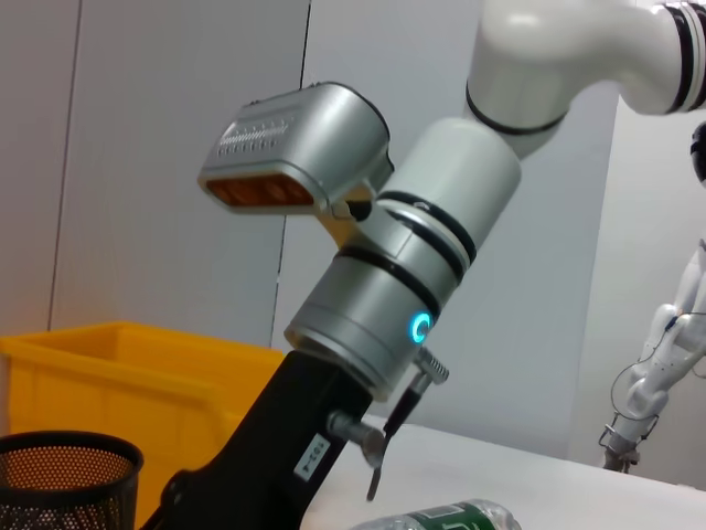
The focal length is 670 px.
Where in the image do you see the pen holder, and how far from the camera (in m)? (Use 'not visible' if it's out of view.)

(65, 475), 0.36m

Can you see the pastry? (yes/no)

no

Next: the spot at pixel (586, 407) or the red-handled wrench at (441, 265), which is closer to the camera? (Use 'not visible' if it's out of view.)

not visible

